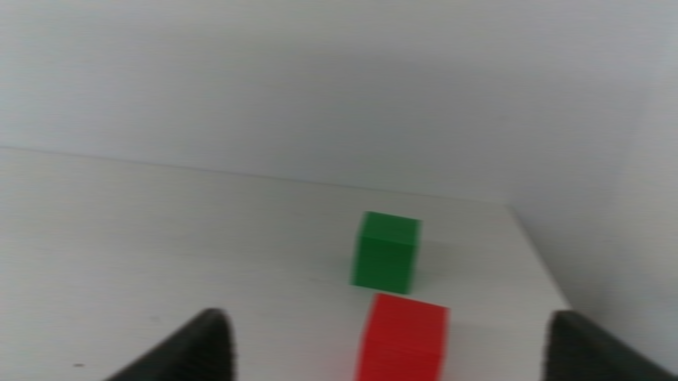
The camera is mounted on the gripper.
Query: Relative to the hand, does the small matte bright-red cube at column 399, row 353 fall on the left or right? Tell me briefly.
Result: Looks like right.
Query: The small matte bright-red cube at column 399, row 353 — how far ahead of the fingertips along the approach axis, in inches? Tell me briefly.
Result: Approx. 6 inches.
